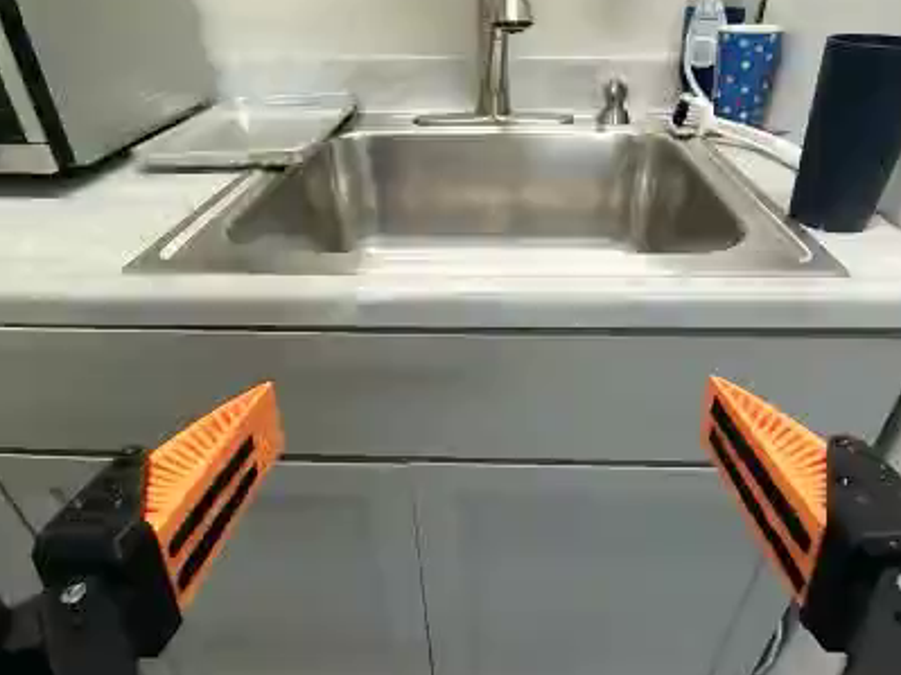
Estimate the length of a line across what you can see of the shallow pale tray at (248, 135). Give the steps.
True size ≈ 24.1 cm
Edge pixels: (154, 138), (334, 134)
Apparent size = √((334 - 154)² + (138 - 134)²) = 180 px
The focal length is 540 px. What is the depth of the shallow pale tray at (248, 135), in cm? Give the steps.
Distance from the camera = focal length · true size / apparent size = 540 · 24.1 / 180 = 72.3 cm
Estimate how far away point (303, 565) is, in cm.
63.6
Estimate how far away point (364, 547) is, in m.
0.615
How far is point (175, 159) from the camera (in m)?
0.689
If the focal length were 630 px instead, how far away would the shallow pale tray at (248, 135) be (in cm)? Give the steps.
Distance from the camera = focal length · true size / apparent size = 630 · 24.1 / 180 = 84.3 cm
